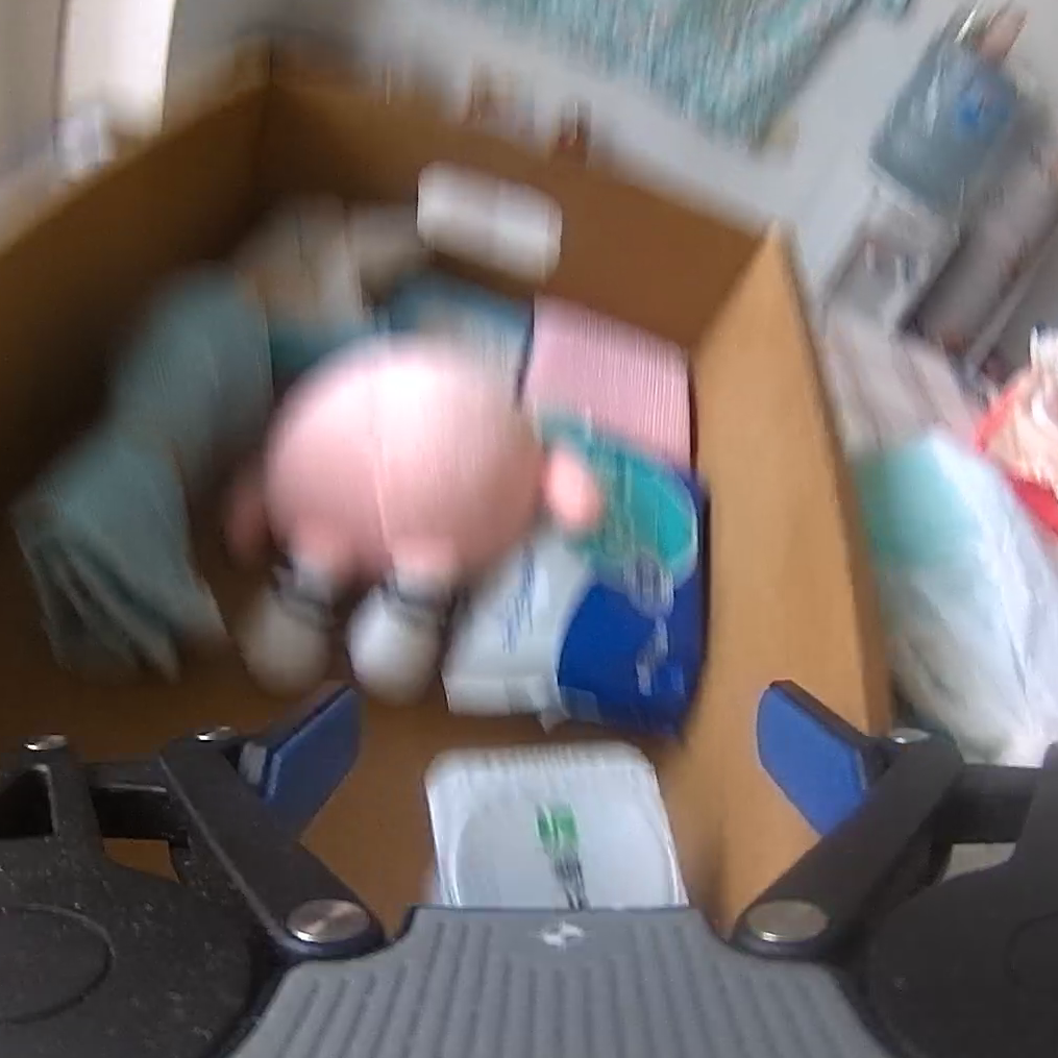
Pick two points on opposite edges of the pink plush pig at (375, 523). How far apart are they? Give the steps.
Real size ≈ 12.9 cm
Edge pixels: (244, 651), (510, 393)
Apparent size = √((510 − 244)² + (651 − 393)²) = 371 px
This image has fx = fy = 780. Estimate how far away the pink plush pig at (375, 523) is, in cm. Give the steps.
Distance from the camera = focal length × real size / apparent size = 780 × 12.9 / 371 = 27.1 cm
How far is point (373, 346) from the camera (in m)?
0.331
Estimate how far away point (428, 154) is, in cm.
37.4
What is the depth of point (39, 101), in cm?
132.2
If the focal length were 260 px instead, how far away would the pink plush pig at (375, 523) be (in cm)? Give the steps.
Distance from the camera = focal length × real size / apparent size = 260 × 12.9 / 371 = 9.0 cm
